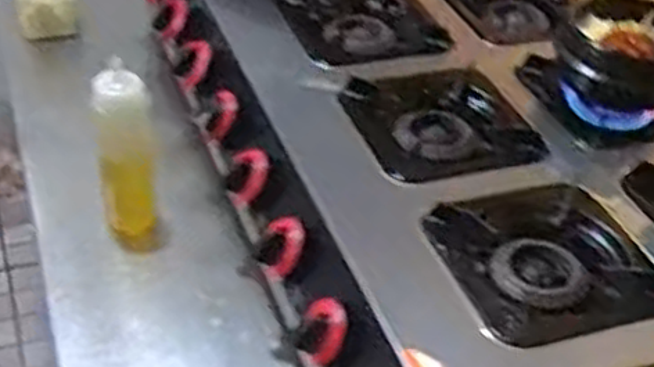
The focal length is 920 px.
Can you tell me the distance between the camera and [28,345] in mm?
1852

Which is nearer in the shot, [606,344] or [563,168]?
[606,344]

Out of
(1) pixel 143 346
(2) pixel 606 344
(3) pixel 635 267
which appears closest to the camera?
(2) pixel 606 344

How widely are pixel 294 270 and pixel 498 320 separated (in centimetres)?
19.0

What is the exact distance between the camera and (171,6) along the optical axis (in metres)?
1.170

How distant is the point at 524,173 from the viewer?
2.966 feet

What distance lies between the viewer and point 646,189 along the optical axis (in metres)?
0.905

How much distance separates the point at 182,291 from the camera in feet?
3.082

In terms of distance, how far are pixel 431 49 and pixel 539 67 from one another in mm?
128

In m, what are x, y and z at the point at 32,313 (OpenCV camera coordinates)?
(-0.619, 0.275, 1.941)

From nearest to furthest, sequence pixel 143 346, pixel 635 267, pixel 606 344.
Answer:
pixel 606 344
pixel 635 267
pixel 143 346

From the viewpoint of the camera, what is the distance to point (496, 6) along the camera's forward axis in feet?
3.930

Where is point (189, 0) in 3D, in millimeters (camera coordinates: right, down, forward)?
(-169, -225, 1147)

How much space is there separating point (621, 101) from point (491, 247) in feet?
0.892

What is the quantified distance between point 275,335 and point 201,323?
0.075 meters

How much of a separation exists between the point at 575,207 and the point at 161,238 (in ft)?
1.456

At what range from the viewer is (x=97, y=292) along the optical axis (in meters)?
0.945

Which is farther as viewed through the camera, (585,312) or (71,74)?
(71,74)

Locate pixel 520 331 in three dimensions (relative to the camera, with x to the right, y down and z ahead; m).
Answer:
(0.160, 0.123, 0.751)

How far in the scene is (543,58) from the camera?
1072mm

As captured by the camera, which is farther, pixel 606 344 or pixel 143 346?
pixel 143 346

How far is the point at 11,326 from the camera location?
192.6 centimetres

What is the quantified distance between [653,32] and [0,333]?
1451 millimetres
